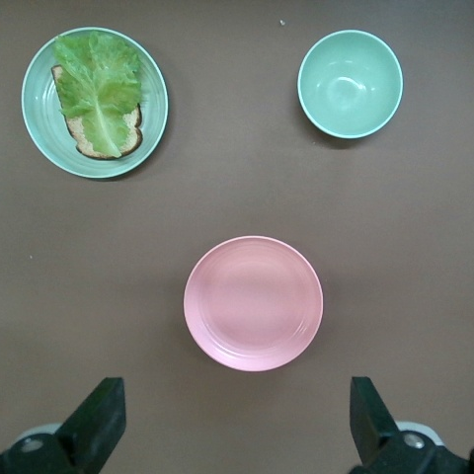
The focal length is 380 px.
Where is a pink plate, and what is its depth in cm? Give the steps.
Position in the image: (254, 298)
Endpoints: (184, 303), (322, 303)
Size in pixels = 322 − 184 = 138 px
Real size ≈ 19.7 cm
Depth = focal length × real size ÷ size in pixels = 380 × 19.7 ÷ 138 = 54.2 cm
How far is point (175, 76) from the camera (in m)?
0.528
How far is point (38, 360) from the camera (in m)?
0.575
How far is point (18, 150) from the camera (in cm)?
53.9
